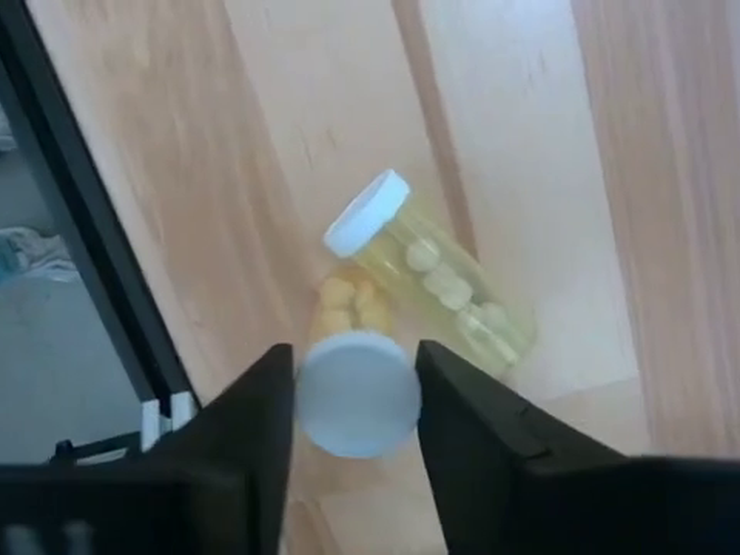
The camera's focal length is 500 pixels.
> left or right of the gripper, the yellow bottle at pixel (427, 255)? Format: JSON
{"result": "right"}
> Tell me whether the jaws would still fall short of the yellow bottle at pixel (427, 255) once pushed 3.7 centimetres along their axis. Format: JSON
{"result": true}
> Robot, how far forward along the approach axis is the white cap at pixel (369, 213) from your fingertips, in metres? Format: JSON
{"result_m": 0.030}
